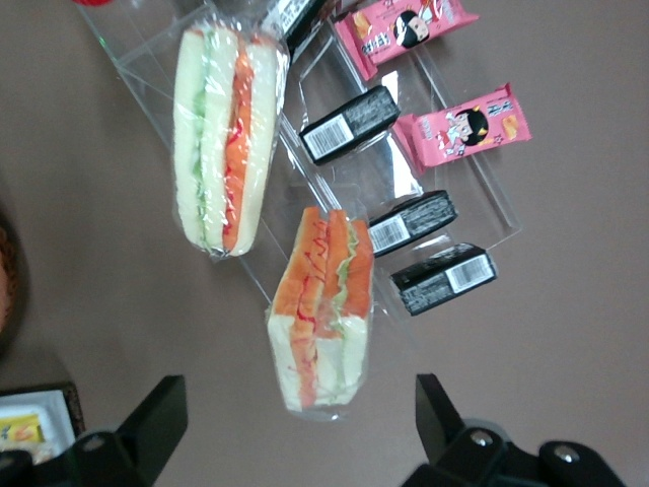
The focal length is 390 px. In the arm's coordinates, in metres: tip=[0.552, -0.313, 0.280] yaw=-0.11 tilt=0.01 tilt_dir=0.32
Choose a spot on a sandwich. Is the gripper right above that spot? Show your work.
Sandwich: at (319, 308)
Where the gripper would land: (308, 345)
Offset right in the picture: about 0.006 m
Offset up in the picture: about 0.018 m
Picture right, in the arm's axes = (cos(yaw), sin(yaw)) = (cos(-0.11), sin(-0.11)) = (0.994, -0.110)
Picture up, in the arm's axes = (-sin(yaw), cos(yaw)) = (0.110, 0.994)
Move = offset right * picture right + offset up * picture up = 0.006 * (0.994, -0.110) + 0.018 * (0.110, 0.994) = (0.008, 0.017) m
Goal = tip + move = (0.552, -0.313) + (0.008, 0.017) = (0.560, -0.296) m
Distance to move = sqrt(0.008^2 + 0.017^2) = 0.019 m
Lined up (within 0.02 m)? 0.019 < 0.02, so yes
